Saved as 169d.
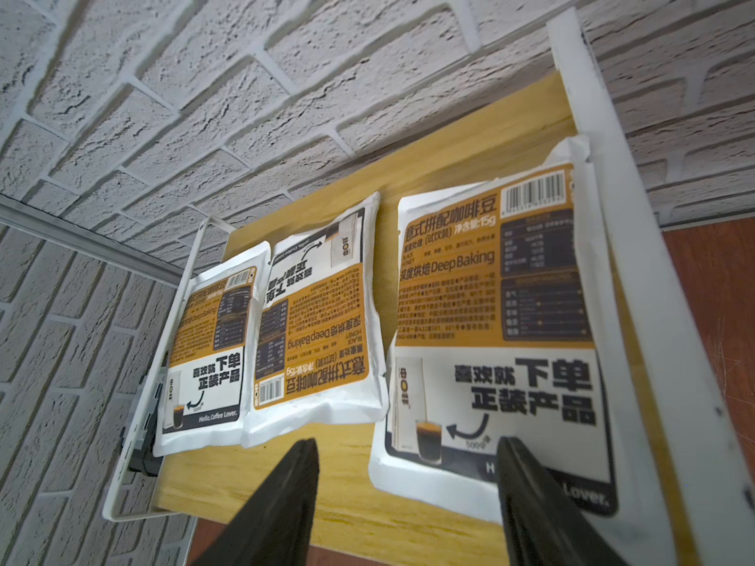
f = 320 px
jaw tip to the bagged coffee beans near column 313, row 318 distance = 100 millimetres
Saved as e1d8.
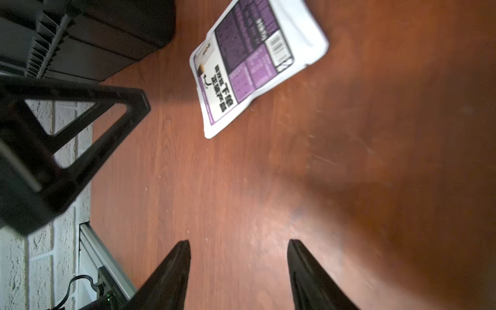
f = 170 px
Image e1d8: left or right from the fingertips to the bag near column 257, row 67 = right
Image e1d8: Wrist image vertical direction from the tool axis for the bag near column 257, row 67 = up
